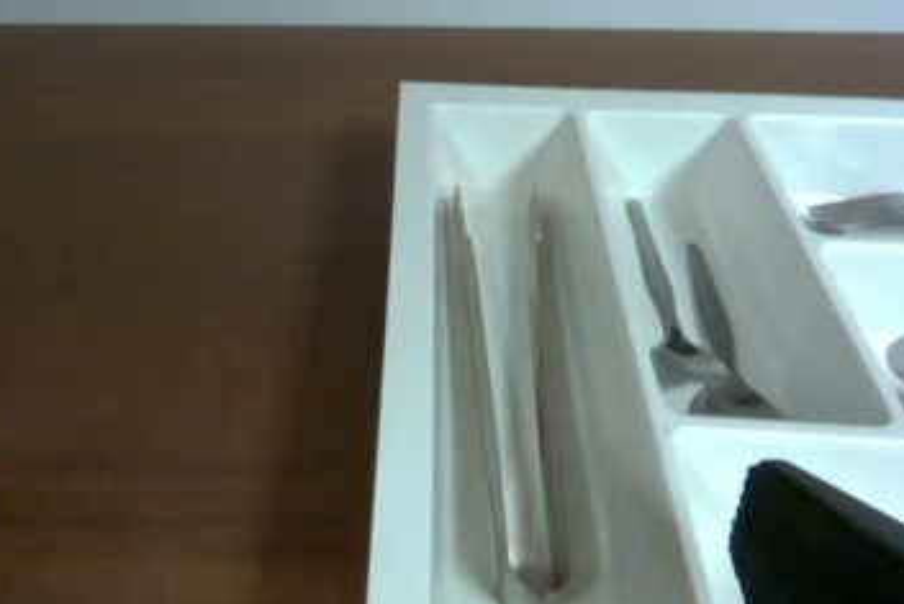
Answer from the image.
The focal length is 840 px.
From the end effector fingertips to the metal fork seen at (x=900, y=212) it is 43.0 centimeters.
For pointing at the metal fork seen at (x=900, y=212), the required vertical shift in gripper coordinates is down.
